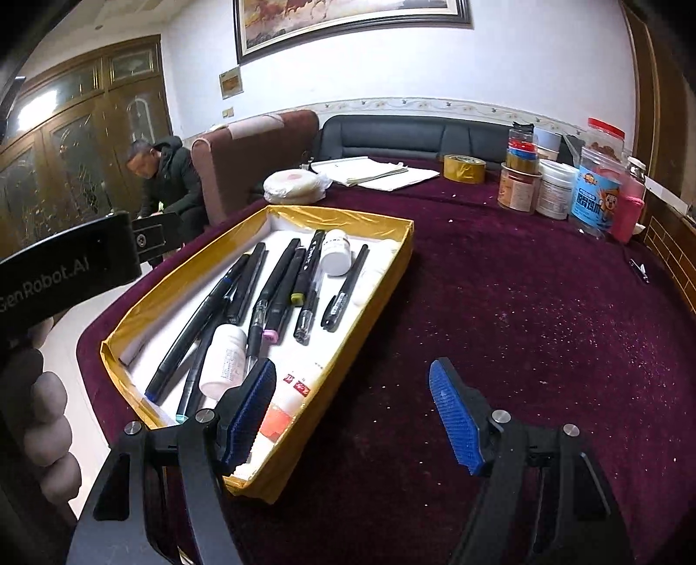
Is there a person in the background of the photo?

Yes, a person in dark clothes is in the background on the left.

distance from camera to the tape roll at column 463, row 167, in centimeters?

From the lens, the tape roll at column 463, row 167 is about 53.2 centimeters away.

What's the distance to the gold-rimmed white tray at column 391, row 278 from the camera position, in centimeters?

The gold-rimmed white tray at column 391, row 278 sits 25.2 centimeters from the camera.

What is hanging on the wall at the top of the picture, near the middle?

A framed picture

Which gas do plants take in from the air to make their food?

Plants take in carbon dioxide to make their food.

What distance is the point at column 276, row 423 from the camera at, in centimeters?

Seen from the camera, the point at column 276, row 423 lies at a depth of 16.2 centimeters.

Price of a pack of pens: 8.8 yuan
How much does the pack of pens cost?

8.8 yuan

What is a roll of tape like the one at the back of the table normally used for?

It is used for sticking things together or sealing packages.

